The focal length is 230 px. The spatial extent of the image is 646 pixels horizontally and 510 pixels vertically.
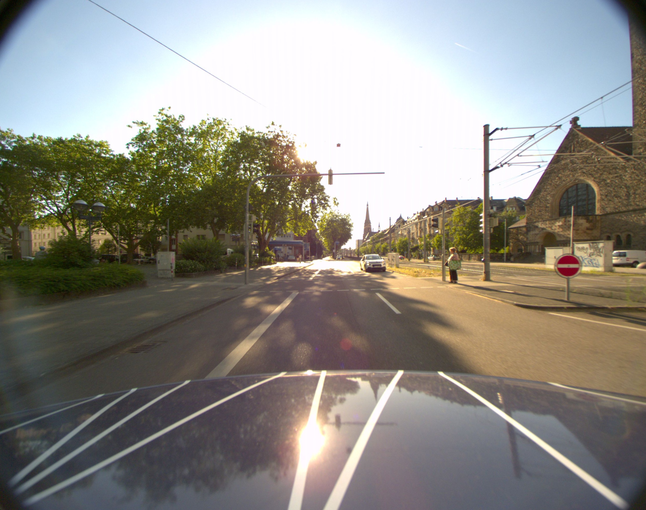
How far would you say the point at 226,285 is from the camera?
1187 cm

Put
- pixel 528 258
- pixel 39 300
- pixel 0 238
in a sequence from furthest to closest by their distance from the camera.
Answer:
pixel 528 258
pixel 0 238
pixel 39 300

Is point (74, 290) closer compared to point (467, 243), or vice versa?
point (74, 290)

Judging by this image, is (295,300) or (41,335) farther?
(295,300)

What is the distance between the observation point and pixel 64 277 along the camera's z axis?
733 centimetres

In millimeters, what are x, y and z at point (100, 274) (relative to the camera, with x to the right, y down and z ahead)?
(-8497, 641, 8611)

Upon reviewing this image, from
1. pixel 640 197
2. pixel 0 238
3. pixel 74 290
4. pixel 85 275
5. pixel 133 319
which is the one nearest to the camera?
pixel 133 319

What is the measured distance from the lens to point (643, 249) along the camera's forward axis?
88.2 feet

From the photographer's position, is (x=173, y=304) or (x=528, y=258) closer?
(x=173, y=304)

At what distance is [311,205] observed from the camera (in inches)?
1408

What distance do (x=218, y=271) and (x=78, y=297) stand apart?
30.9 ft

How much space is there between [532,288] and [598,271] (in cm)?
1169

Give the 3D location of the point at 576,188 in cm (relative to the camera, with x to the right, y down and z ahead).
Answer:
(3869, -1063, 3486)

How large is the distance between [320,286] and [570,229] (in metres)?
40.2

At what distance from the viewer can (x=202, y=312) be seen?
631 centimetres

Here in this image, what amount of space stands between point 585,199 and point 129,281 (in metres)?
53.5

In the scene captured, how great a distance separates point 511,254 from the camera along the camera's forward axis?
4641 centimetres

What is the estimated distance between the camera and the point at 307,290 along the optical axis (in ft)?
34.3

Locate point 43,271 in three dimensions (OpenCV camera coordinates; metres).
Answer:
(-10.00, 0.48, 8.07)

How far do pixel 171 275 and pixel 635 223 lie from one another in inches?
1915

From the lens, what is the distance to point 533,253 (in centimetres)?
3737

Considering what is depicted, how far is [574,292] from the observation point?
830 centimetres

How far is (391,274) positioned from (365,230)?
118 ft
